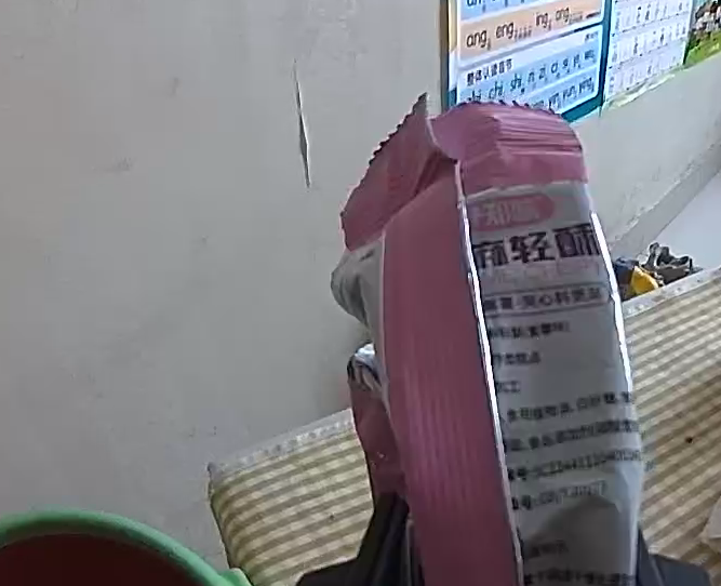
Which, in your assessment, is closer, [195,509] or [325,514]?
[325,514]

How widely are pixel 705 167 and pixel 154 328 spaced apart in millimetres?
1459

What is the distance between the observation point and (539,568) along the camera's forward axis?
0.273 feet

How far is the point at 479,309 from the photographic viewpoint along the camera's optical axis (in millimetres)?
98

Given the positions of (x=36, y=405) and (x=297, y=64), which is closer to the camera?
(x=36, y=405)

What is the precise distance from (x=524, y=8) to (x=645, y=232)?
2.409 feet

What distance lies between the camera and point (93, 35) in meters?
0.40

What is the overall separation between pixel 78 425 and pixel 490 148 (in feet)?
1.53

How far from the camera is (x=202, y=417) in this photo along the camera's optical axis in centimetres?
59.4

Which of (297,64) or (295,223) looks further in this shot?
(295,223)

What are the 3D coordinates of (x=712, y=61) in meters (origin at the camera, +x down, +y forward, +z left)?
(-0.561, 1.324, -0.787)

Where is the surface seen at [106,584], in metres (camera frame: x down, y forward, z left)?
(0.159, 0.337, 0.153)

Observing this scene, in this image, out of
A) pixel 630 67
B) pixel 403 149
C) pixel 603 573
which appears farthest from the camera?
pixel 630 67

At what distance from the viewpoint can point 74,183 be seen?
428 mm

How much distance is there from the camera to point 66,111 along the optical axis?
40.3 centimetres

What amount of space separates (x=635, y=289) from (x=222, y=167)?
60.9cm

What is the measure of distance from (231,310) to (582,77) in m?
0.62

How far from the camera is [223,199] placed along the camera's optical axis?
0.53m

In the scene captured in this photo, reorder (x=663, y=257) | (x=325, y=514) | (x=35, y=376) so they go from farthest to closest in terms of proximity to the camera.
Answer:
(x=663, y=257) > (x=35, y=376) > (x=325, y=514)

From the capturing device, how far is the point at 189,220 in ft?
1.69

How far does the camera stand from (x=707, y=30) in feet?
4.05

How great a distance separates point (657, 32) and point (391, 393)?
3.845 feet

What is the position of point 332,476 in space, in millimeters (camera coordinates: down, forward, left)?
(104, 372, 18)
